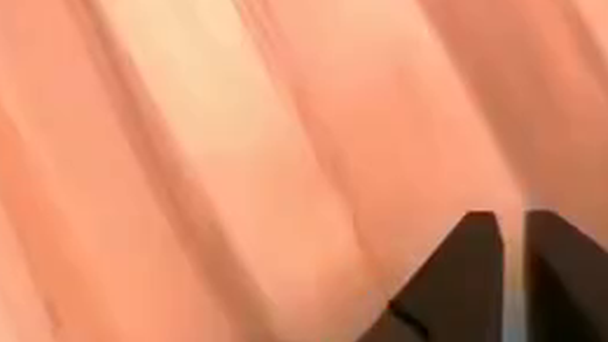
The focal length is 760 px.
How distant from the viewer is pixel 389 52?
235 mm

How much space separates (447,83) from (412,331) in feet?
0.562

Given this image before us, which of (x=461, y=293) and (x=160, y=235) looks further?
(x=160, y=235)

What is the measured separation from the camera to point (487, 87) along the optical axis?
230 mm

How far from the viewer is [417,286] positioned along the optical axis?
7.9cm

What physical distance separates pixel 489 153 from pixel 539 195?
0.067 ft

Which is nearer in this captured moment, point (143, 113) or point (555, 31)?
point (555, 31)

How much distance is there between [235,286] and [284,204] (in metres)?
0.031

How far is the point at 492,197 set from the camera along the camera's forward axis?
0.765 ft

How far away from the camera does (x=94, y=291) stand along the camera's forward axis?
264 mm

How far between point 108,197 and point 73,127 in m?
0.025

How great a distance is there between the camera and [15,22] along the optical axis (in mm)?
259

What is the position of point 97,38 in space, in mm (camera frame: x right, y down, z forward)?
(-64, -42, 254)

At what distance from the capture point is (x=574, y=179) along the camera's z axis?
22.7 centimetres

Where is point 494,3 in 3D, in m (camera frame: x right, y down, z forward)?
(0.059, -0.052, 0.226)

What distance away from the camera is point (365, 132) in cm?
23.9

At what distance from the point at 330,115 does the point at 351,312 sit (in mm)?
63

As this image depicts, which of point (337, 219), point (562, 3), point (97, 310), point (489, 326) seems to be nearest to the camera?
point (489, 326)

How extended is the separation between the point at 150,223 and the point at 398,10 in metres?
0.105

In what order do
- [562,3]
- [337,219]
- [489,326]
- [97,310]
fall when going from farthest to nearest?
[97,310] > [337,219] > [562,3] > [489,326]

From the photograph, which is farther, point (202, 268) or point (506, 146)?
point (202, 268)

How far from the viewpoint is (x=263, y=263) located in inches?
9.89

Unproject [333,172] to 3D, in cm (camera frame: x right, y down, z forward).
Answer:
(1.0, 0.0, 24.3)
